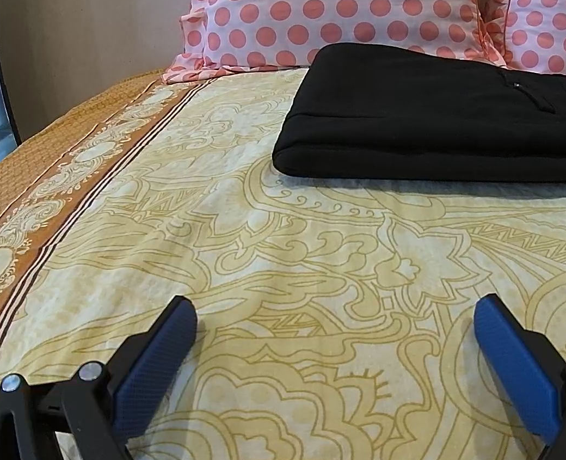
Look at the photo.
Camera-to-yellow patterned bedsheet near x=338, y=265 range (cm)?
14.2
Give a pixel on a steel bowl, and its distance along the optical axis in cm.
No steel bowl in view.
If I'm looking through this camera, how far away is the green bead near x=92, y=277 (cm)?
No green bead visible.
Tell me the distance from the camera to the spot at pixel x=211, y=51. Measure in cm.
45.3
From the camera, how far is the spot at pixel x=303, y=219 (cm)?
16.9
